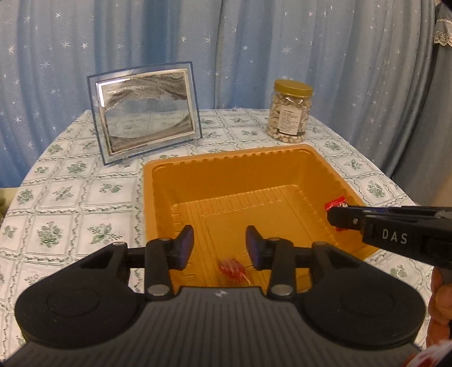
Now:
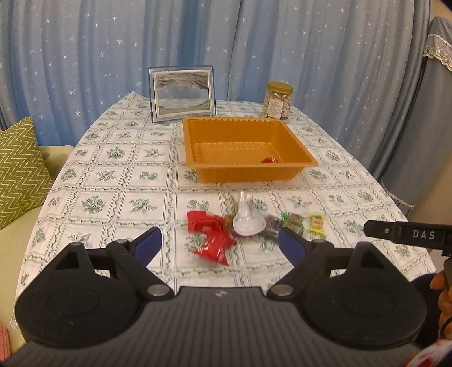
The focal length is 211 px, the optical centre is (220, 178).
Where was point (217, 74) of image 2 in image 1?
[198, 72]
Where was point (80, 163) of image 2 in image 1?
[8, 253]
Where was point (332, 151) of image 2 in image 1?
[373, 181]
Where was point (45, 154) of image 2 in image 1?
[1, 200]
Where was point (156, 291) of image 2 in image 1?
on the gripper
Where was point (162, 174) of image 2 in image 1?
hidden
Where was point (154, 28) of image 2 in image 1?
[108, 19]
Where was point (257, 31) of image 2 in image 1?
[248, 12]
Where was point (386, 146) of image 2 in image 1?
[397, 145]
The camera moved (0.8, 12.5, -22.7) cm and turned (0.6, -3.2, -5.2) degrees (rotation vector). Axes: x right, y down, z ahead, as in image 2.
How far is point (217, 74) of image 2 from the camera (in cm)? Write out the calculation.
Same point in image 1: (198, 72)
Lens distortion: too large to triangulate
Depth: about 79.8 cm
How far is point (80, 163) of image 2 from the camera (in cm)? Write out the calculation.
Same point in image 1: (8, 253)
Lens distortion: too large to triangulate
Depth: about 42.2 cm
